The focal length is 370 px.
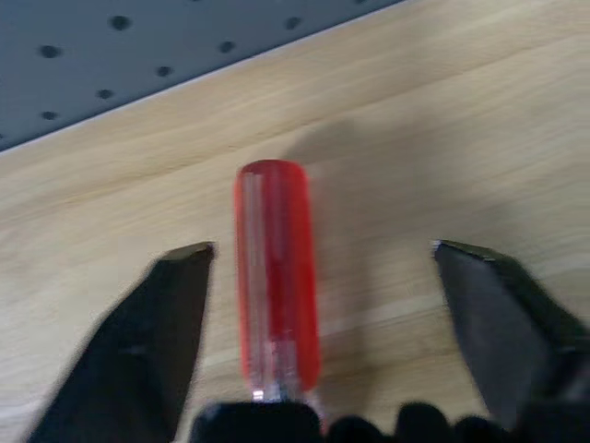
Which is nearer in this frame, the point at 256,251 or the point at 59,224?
the point at 256,251

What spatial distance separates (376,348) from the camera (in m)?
0.11

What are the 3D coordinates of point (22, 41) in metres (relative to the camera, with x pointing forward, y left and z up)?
(0.113, 0.086, 0.057)

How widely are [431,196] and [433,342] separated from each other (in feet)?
0.15

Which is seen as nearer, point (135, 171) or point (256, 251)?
point (256, 251)

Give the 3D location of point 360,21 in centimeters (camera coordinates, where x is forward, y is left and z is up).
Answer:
(13.5, -2.5, 7.5)

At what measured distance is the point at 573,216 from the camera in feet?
0.35

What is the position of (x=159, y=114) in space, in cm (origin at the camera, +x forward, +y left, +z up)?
(14.2, 5.3, 4.3)

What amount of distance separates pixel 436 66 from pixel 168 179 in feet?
0.34

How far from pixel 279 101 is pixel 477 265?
0.09 meters

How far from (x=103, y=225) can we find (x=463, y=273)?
125 millimetres

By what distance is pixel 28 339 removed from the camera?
0.14 m

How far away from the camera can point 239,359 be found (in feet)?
0.39

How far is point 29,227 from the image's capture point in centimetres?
14.5

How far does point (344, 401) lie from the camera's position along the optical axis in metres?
0.11

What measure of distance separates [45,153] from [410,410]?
0.544ft

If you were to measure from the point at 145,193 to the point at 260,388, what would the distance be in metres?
0.08

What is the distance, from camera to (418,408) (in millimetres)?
61

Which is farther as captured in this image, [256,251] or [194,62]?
[194,62]

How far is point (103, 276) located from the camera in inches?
5.31

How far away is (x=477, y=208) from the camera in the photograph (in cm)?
11.2
